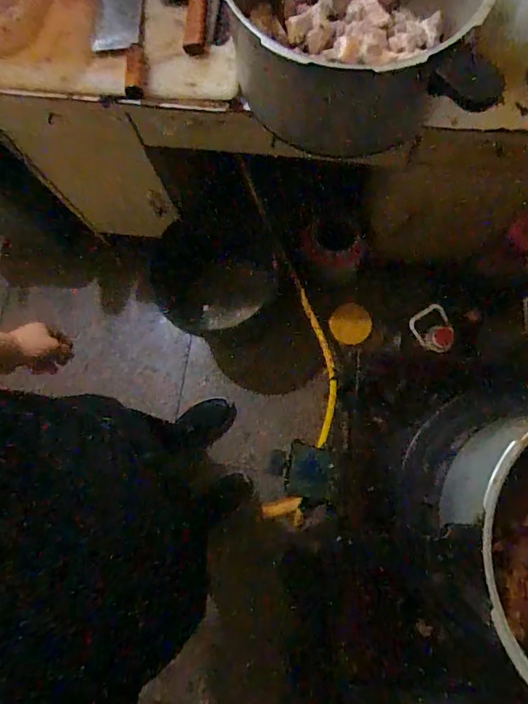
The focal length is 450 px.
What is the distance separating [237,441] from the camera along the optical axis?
133.7cm

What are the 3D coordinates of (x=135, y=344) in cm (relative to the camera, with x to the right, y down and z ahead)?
(-41.1, -3.5, 148.9)

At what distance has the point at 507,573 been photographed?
550 mm

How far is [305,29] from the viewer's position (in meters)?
0.630

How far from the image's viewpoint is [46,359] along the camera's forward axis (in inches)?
27.71

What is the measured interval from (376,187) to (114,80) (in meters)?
0.511

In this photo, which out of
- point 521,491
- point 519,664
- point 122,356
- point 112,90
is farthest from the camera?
point 122,356

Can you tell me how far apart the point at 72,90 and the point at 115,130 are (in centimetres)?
9.2

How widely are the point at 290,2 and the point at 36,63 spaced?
42.2 centimetres

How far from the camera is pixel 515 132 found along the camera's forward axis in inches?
27.00

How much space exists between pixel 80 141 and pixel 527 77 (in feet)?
2.586

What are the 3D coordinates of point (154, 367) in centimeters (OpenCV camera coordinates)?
(-34.7, 3.8, 147.8)

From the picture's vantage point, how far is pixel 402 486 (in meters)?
0.736

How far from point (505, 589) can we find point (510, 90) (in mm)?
739

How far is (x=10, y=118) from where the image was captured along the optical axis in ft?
2.564

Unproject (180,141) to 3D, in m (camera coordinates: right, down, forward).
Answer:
(-0.149, -0.386, 0.788)

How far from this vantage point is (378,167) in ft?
2.697

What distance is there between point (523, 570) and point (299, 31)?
79.6 cm

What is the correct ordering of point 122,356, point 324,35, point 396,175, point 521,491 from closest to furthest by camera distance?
1. point 521,491
2. point 324,35
3. point 396,175
4. point 122,356

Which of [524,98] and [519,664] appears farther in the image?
[524,98]

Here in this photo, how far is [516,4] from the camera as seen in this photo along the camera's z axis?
0.565 m

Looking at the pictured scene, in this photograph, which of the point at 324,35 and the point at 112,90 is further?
the point at 112,90

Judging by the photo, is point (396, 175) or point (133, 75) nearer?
point (133, 75)
